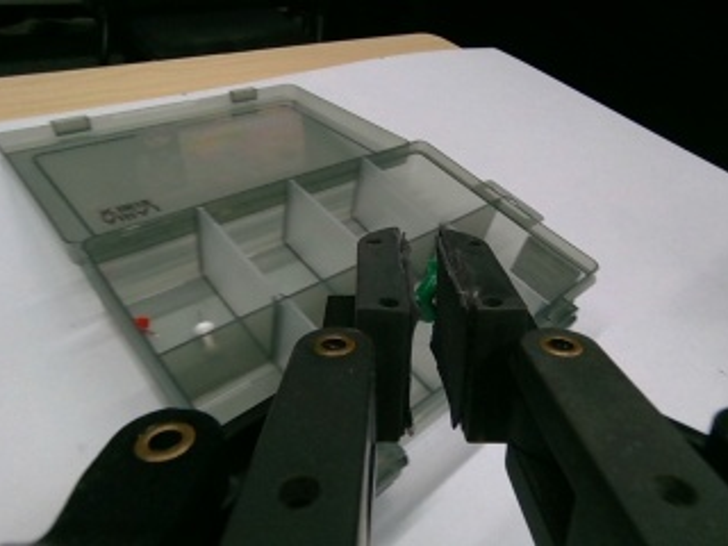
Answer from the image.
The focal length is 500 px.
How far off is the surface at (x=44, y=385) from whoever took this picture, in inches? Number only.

7.6

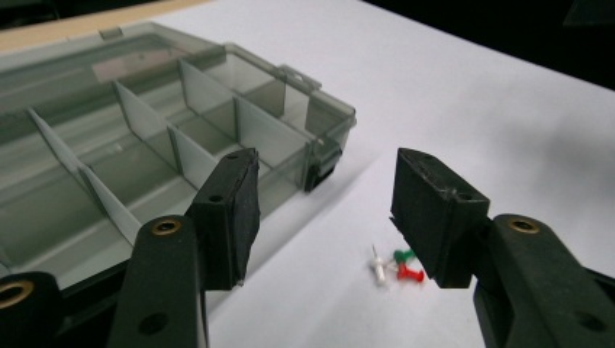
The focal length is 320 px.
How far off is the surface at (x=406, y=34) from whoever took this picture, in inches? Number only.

17.0

